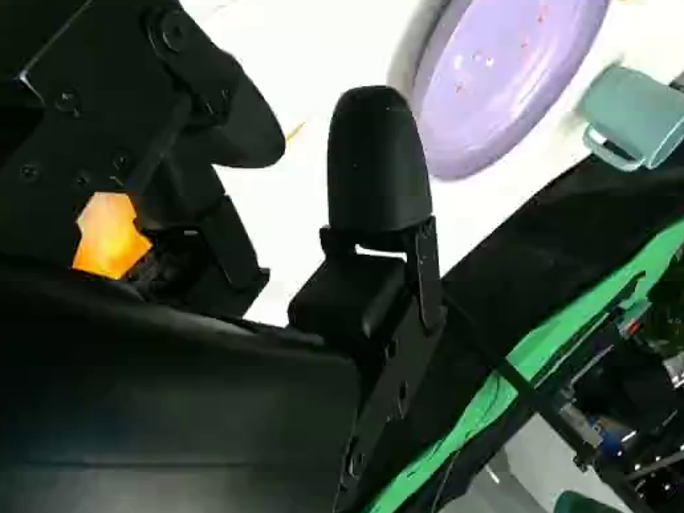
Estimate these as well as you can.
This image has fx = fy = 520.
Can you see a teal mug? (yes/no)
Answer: yes
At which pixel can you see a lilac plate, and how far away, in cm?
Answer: (516,40), 36.2 cm
